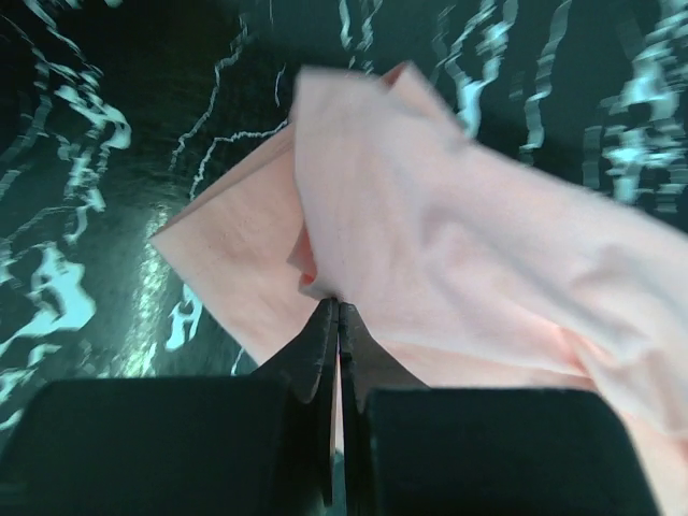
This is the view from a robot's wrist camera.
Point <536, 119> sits 21.0cm from the camera.
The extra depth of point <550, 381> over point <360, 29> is 4.0cm.
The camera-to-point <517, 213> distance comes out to 20.8cm.
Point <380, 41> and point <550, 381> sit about 19.5cm from each other.
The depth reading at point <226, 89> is 18.1cm.
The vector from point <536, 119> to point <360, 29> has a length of 9.8cm.
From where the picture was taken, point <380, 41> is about 18.9cm away.
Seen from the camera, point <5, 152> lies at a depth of 16.9cm.
